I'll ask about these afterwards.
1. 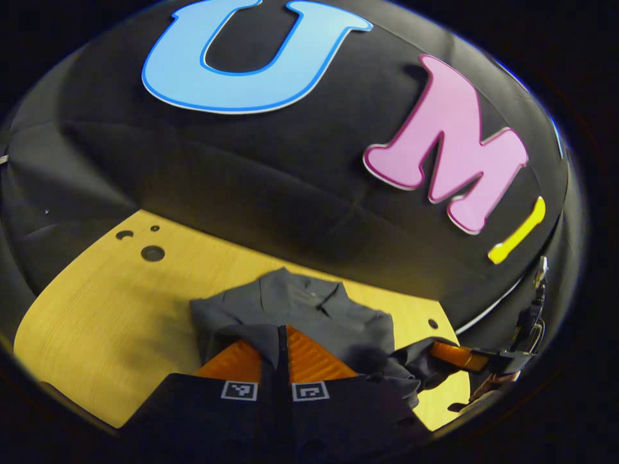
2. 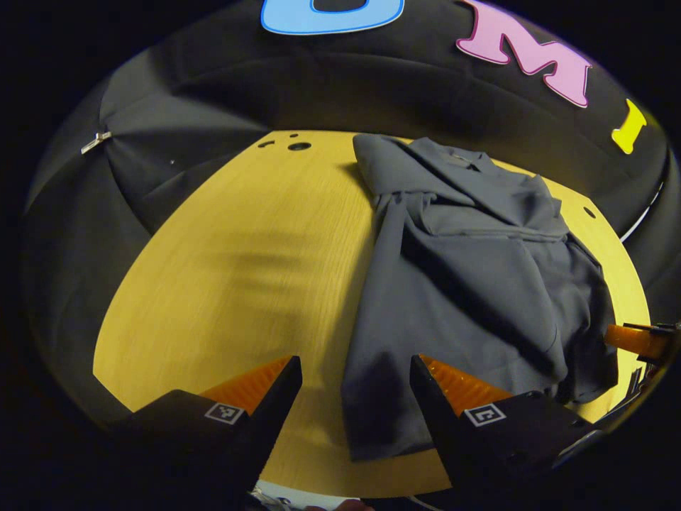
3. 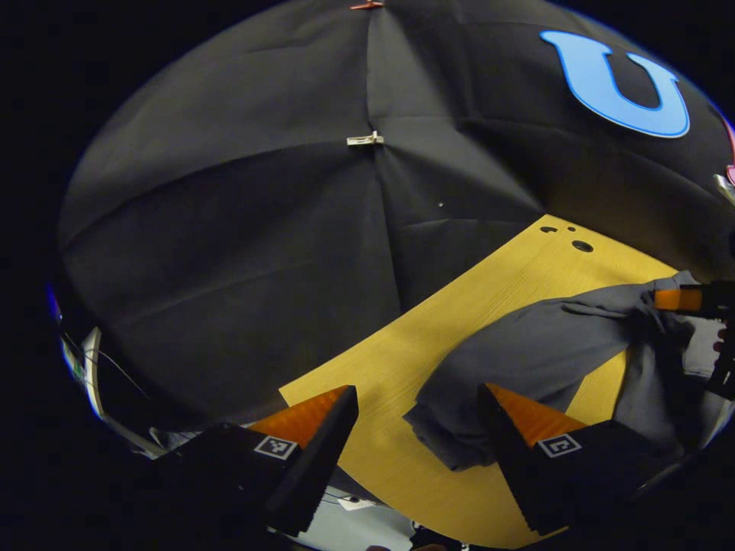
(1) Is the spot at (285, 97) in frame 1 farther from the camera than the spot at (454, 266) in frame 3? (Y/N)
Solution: N.
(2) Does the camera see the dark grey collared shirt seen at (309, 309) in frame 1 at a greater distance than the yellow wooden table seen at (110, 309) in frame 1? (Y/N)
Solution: Y.
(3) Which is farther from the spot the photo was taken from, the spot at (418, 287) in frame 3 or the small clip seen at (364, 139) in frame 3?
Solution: The spot at (418, 287) in frame 3.
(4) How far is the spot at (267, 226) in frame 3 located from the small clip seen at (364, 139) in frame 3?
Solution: Roughly 0.316m.
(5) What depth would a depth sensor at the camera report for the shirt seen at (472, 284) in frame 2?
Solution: Roughly 0.189m.
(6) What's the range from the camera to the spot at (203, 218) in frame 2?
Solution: Roughly 0.298m.
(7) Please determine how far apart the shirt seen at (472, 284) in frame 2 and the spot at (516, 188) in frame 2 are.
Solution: Roughly 0.305m.
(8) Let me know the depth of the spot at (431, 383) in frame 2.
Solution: Roughly 0.096m.
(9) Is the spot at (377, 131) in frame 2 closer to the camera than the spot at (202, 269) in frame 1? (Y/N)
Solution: N.
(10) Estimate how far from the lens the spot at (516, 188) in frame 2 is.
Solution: Roughly 0.321m.
